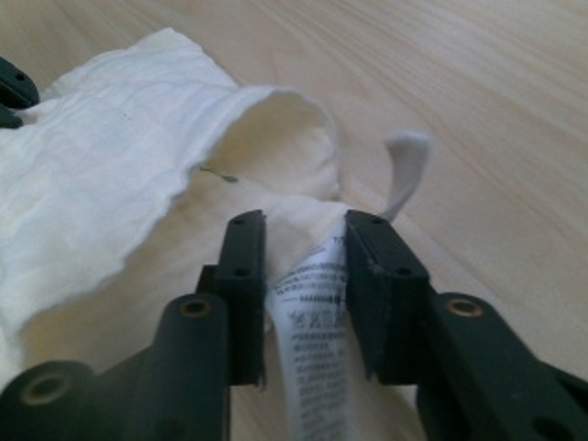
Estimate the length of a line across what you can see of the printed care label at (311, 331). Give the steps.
Actual size ≈ 1.6 cm
Edges: (277, 332), (347, 330)
Size in pixels = √((347 − 277)² + (332 − 330)²) = 70 px
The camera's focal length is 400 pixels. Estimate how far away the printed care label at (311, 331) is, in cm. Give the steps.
Distance from the camera = focal length × actual size / size in pixels = 400 × 1.6 / 70 = 9.1 cm
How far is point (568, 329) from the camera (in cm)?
10.1
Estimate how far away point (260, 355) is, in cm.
7.7
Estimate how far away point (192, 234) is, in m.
0.11
